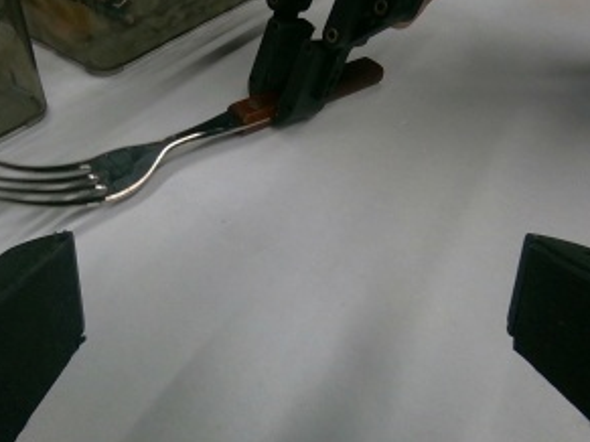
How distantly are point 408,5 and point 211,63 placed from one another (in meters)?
0.111

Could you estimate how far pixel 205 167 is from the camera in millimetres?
184

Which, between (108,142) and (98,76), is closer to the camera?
(108,142)

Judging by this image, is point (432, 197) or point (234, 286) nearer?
point (234, 286)

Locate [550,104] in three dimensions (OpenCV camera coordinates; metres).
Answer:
(0.151, -0.070, 0.275)

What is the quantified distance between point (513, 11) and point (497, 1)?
1.8cm

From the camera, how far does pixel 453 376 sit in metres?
0.147

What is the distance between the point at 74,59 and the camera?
21.0cm

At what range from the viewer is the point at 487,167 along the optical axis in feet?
0.733

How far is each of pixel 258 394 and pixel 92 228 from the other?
8.3 cm

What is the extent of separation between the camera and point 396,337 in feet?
0.498

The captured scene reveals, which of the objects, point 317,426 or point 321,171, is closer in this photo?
point 317,426

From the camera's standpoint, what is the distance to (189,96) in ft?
0.699

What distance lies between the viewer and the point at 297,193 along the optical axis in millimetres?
186

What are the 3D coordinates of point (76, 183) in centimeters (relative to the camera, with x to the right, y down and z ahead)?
(-8.5, -1.5, 16.4)

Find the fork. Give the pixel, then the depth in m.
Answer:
(132, 163), 0.174 m

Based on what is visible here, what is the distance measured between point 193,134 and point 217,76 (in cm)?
5.7

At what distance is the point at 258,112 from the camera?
0.199 m
